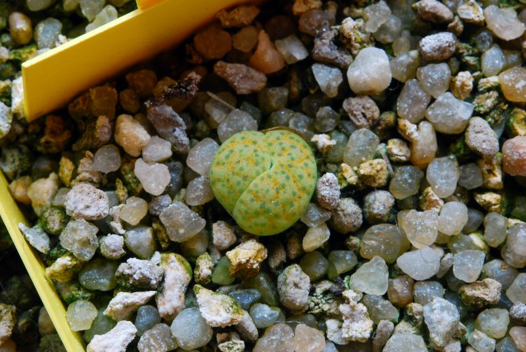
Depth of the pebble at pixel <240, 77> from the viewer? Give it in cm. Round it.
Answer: 13
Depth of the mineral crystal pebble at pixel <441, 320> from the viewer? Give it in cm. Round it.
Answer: 12
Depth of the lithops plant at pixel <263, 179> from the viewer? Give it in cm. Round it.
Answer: 12
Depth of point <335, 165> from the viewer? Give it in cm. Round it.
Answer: 13
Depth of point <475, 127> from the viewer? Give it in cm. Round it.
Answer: 12
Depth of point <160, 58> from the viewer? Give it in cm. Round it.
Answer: 13
